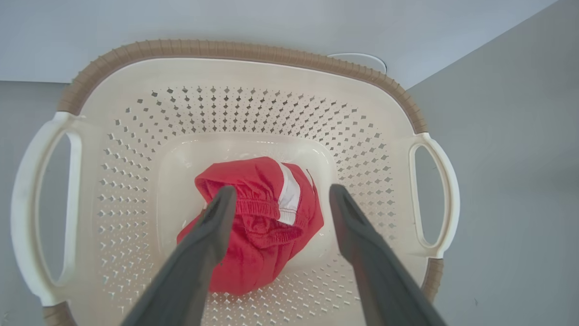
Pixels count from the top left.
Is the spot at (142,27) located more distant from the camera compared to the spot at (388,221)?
no
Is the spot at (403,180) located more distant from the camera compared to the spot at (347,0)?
yes
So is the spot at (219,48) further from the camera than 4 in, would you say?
yes
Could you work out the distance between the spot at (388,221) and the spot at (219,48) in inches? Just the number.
9
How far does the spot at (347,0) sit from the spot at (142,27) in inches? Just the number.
6
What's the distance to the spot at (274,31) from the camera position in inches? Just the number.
8
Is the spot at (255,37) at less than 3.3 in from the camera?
no
